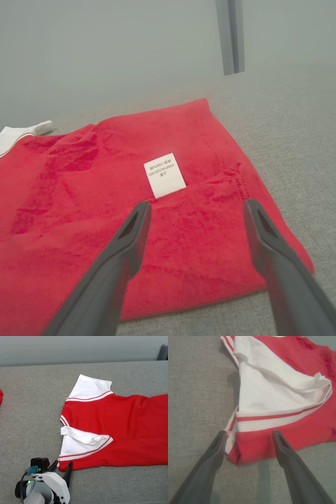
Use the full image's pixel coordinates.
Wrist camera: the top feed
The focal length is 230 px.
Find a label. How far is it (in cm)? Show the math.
Location: (164, 175)
Edge pixels: (157, 158), (171, 192)
Apparent span = sqrt((171 - 157)^2 + (192 - 158)^2) = 37 px
Physical span: about 2.9 cm
Depth = focal length * physical span / apparent span = 230 * 2.9 / 37 = 18.0 cm
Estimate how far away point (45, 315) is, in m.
0.133
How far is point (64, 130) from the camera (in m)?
0.340
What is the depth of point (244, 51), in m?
0.632
